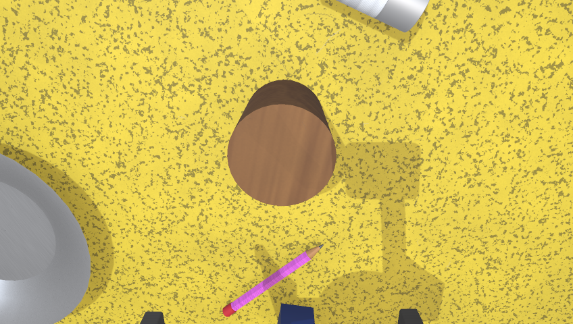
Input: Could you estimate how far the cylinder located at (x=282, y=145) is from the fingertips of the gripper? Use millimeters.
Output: Looks like 69 mm.
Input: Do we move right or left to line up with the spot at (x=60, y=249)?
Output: Pretty sure it's left.
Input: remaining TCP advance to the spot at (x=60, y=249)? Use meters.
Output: About 0.108 m along the axis.
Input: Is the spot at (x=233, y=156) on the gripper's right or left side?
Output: My answer: left.
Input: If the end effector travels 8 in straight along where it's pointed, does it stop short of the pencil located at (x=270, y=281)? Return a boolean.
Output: False
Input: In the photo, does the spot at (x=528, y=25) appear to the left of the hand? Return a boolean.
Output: False
